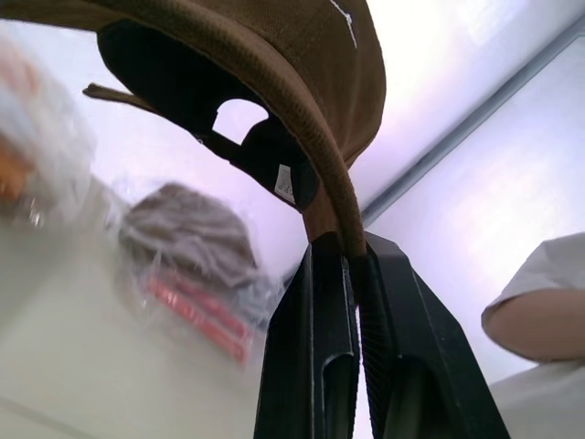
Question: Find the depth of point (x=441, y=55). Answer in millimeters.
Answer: 772

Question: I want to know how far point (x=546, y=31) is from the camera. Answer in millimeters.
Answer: 817

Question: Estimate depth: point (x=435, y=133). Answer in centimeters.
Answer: 86.3

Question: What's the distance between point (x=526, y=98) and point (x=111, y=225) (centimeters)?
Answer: 92.2

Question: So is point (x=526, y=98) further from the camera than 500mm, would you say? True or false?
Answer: True.

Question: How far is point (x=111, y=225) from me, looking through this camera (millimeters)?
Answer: 481

